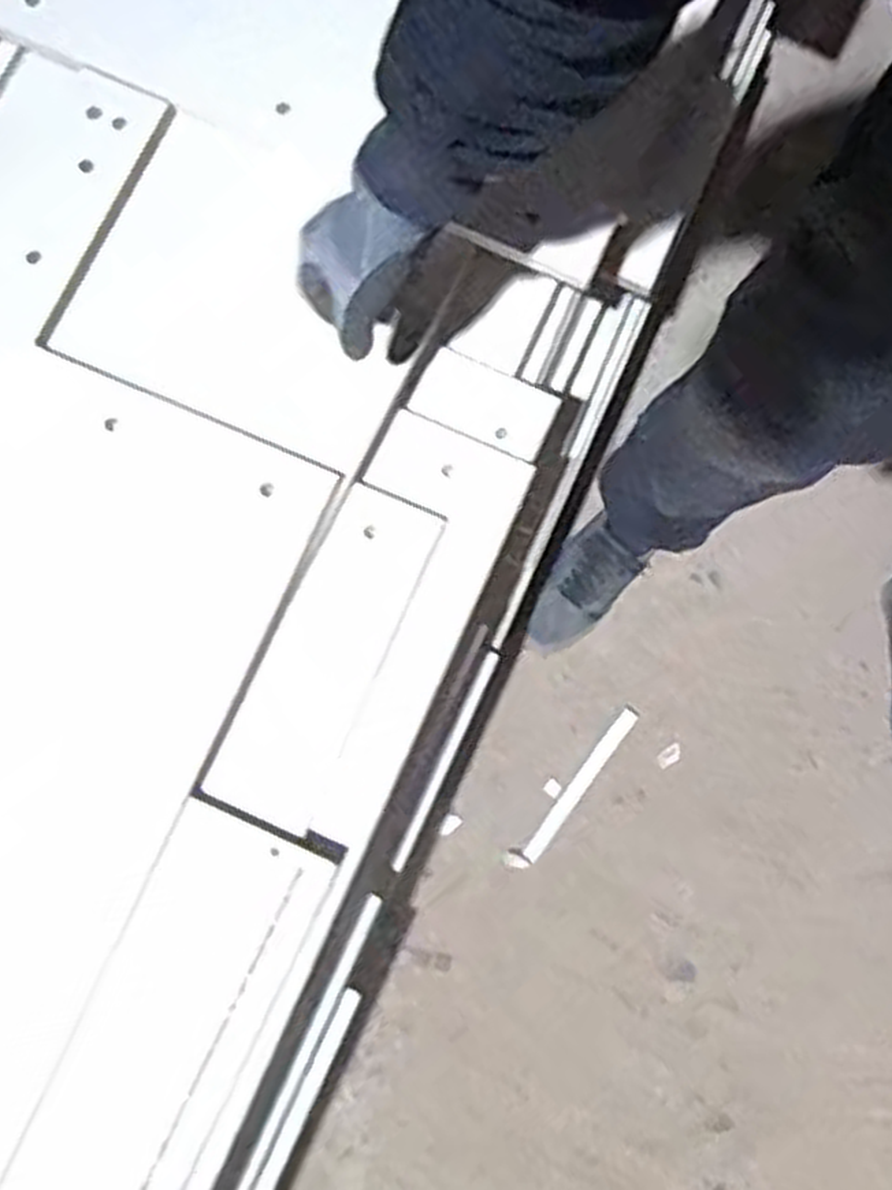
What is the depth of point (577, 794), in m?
1.312
